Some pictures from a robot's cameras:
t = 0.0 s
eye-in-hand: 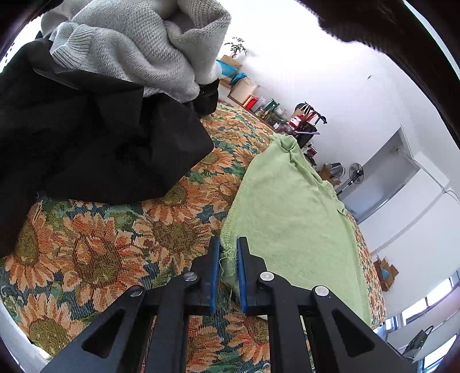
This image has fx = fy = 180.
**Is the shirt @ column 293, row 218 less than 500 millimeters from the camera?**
Yes.

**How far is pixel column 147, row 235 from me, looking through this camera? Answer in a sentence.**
Relative to the camera, pixel column 147, row 235 sits at a depth of 142 millimeters.

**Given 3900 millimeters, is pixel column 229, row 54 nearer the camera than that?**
Yes.

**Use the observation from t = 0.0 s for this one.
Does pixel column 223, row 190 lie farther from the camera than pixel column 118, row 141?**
Yes.

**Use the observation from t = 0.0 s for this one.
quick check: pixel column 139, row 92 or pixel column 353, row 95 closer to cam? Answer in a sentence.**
For pixel column 139, row 92 versus pixel column 353, row 95, closer to the camera is pixel column 139, row 92.

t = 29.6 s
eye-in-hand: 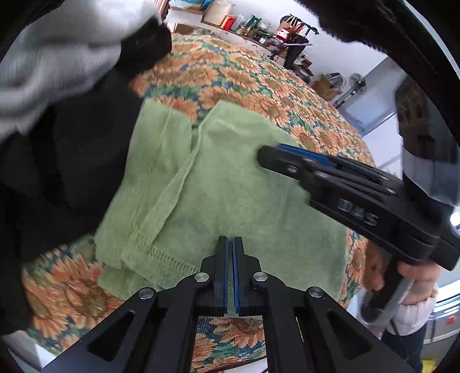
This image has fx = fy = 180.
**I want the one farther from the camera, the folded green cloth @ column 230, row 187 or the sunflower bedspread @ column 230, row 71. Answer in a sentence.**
Of the folded green cloth @ column 230, row 187 and the sunflower bedspread @ column 230, row 71, the one sitting further away is the sunflower bedspread.

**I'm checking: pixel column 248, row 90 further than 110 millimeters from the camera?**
Yes.

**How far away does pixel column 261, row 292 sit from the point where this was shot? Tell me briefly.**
The depth of pixel column 261, row 292 is 66 millimeters.

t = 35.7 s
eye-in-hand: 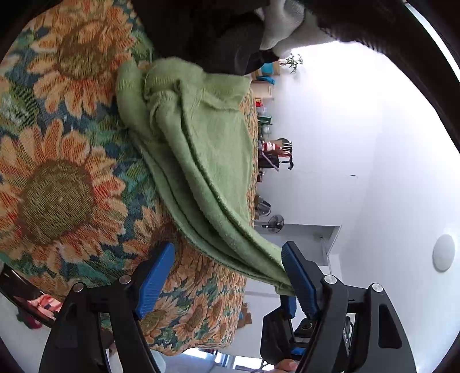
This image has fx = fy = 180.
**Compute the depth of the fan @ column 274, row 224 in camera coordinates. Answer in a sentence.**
The fan @ column 274, row 224 has a depth from the camera of 3329 millimeters.

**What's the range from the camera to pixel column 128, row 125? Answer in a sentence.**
Pixel column 128, row 125 has a depth from the camera of 83 millimeters.

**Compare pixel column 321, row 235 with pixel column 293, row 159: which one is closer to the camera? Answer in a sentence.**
Between pixel column 321, row 235 and pixel column 293, row 159, the one that comes first in depth is pixel column 293, row 159.

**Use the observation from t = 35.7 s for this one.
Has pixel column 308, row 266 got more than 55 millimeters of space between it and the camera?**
Yes.

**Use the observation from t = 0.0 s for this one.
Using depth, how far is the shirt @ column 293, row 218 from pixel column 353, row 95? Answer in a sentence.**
The estimated distance from pixel column 353, row 95 to the shirt @ column 293, row 218 is 2954 millimeters.

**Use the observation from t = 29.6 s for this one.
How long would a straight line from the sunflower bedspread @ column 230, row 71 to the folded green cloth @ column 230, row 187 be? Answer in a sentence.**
The sunflower bedspread @ column 230, row 71 and the folded green cloth @ column 230, row 187 are 230 millimeters apart.

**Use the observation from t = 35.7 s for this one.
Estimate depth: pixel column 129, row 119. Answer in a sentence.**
Measured from the camera, pixel column 129, row 119 is 80 millimeters away.

